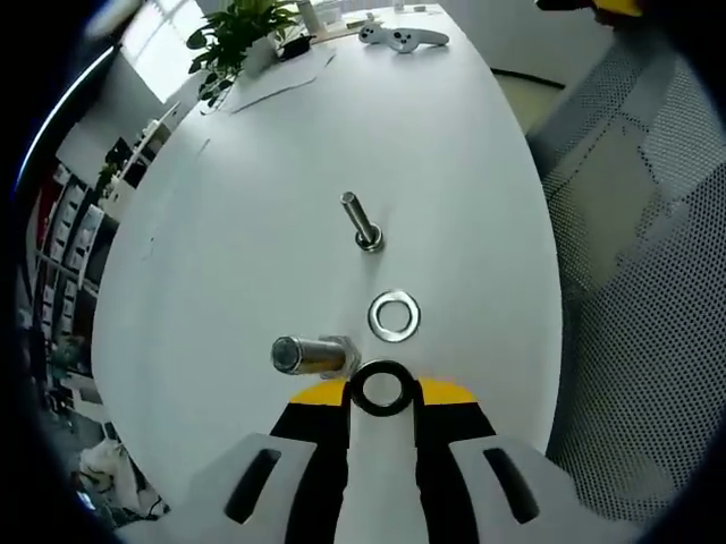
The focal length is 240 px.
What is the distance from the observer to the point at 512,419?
12.3 centimetres

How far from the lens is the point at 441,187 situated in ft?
0.629

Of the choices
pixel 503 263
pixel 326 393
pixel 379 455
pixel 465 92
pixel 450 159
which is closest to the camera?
pixel 326 393

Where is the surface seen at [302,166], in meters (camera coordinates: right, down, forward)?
(-0.085, -0.124, 0.241)

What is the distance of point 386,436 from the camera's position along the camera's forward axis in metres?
0.139

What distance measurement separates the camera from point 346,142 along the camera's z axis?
238mm

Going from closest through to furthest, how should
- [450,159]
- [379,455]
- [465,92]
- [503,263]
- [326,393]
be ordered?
[326,393], [379,455], [503,263], [450,159], [465,92]

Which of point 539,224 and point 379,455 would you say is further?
point 539,224

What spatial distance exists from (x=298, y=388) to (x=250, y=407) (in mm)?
58

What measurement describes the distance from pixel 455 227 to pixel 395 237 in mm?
48

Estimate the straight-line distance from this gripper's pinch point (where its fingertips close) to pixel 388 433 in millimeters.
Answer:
61

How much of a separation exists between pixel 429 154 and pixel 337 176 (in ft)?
0.304

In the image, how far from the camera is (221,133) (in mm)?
362

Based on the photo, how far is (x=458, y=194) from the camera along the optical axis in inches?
7.33

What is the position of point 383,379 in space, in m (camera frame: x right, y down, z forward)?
(0.004, 0.070, 0.152)

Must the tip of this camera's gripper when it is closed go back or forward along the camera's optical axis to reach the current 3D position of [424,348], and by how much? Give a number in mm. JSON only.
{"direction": "forward", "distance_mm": 30}

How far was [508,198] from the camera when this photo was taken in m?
0.175

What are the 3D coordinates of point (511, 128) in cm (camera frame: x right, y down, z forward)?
(14.9, -16.5, 20.1)

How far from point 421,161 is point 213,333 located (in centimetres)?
26.6

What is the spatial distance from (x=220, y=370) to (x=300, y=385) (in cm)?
9.4

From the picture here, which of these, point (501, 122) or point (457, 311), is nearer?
point (457, 311)

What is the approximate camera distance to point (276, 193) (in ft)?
0.774

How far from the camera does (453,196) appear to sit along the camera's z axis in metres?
0.187

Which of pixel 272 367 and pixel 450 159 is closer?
pixel 272 367

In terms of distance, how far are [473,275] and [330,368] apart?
0.115 meters

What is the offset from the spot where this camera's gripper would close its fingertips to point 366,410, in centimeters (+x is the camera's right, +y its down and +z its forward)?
(-0.4, 2.8, 0.0)

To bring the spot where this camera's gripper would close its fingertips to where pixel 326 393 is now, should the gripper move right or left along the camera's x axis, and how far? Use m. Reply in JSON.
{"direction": "left", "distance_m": 0.019}
